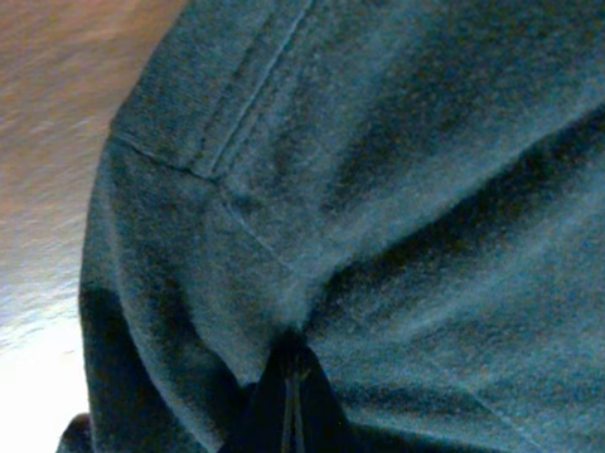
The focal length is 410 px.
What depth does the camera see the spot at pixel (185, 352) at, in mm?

Around 96 mm

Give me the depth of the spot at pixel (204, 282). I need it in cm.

Around 9.3 cm

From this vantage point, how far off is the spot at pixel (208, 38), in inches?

Around 3.0 in

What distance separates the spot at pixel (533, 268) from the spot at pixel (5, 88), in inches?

Around 4.5 in

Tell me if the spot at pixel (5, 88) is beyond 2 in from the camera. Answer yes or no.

Yes

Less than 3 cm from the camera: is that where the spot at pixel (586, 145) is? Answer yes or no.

No

